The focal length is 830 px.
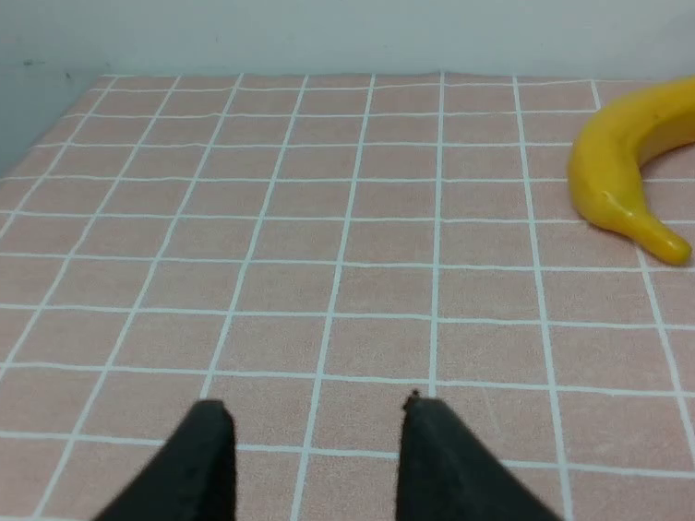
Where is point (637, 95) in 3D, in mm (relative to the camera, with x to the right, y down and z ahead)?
(162, -93, 477)

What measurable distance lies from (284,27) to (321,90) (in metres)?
0.05

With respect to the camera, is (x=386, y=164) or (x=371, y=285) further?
(x=386, y=164)

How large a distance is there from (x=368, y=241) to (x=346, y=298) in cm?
4.7

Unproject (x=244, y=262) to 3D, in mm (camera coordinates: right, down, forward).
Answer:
(-52, 1, 418)

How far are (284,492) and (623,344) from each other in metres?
0.16

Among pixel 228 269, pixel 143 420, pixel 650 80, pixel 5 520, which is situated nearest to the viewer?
pixel 5 520

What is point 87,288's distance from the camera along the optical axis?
40.5cm

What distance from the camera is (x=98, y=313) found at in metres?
0.39

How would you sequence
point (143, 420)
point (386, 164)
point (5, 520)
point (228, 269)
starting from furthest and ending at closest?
point (386, 164)
point (228, 269)
point (143, 420)
point (5, 520)

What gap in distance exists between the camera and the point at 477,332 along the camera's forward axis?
371 mm

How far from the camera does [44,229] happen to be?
0.45 meters

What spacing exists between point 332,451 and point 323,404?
25 millimetres

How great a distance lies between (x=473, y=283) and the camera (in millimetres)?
398

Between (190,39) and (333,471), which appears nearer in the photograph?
(333,471)

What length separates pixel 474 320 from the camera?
1.236 feet

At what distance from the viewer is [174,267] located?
1.363 feet

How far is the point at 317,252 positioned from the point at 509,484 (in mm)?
334

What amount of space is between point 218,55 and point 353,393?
0.34 meters

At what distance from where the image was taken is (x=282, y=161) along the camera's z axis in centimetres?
49.8

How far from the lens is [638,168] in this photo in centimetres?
43.5

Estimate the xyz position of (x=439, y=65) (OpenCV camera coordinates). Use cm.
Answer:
(6.4, -13.6, 58.2)

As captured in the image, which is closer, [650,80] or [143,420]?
[143,420]
